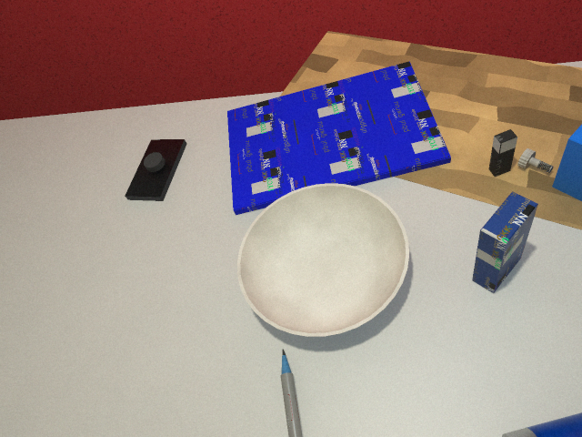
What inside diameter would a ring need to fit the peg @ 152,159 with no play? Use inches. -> 1
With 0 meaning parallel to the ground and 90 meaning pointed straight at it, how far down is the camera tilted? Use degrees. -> 53
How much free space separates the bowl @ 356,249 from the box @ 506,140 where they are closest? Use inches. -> 5
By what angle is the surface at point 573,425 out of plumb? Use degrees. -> 41
